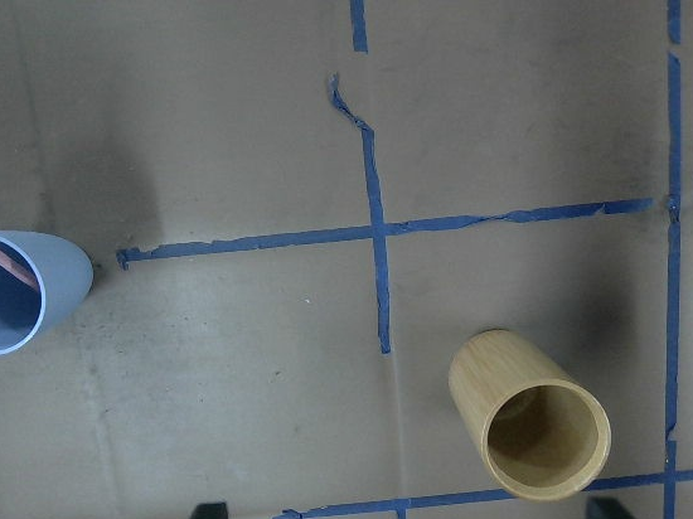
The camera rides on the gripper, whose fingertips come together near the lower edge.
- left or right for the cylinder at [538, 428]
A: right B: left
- A
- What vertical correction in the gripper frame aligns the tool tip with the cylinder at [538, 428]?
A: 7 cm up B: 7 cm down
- B
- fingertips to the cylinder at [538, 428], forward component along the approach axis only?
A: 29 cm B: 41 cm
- A
